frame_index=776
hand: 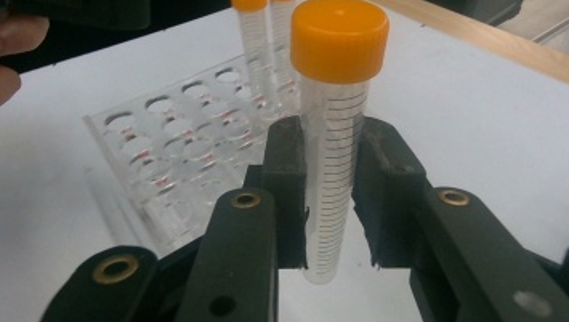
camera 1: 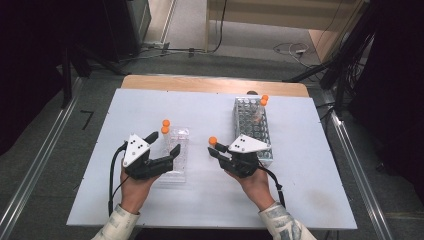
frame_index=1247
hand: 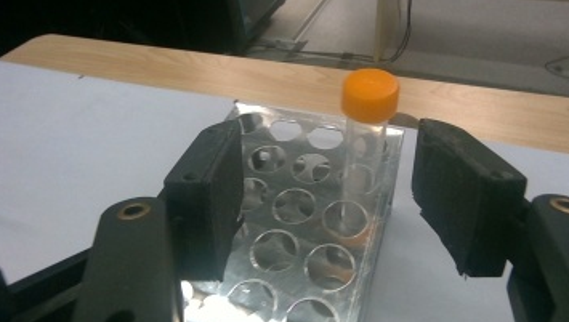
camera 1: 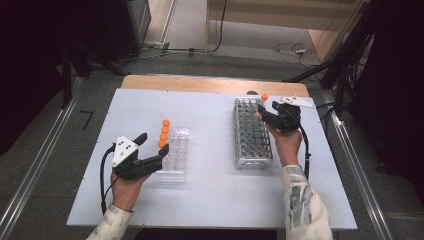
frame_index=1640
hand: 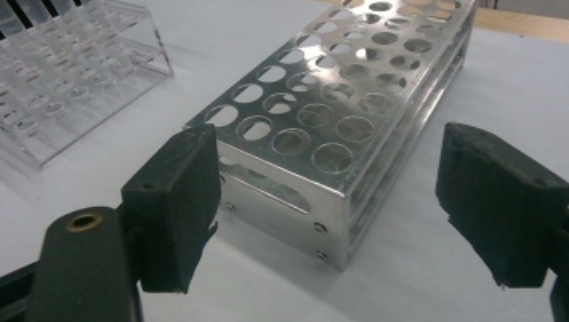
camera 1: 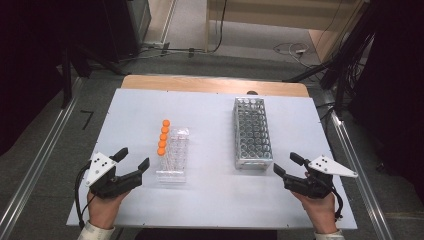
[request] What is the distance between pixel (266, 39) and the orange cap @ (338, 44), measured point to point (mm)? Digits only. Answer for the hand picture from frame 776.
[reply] 185
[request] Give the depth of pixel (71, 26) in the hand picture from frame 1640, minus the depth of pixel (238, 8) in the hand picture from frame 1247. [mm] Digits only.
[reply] -1145
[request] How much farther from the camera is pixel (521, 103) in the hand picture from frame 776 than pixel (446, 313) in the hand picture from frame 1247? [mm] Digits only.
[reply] 111
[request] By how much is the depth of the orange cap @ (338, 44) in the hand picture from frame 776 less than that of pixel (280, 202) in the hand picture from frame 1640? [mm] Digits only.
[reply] 130
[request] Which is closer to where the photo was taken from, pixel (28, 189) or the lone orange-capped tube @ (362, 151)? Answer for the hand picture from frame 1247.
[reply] lone orange-capped tube @ (362, 151)
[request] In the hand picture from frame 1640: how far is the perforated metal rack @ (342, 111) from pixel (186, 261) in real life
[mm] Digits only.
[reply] 131
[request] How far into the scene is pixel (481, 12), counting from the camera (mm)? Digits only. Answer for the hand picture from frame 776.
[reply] 1426
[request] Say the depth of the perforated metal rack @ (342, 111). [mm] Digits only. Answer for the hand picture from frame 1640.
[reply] 186
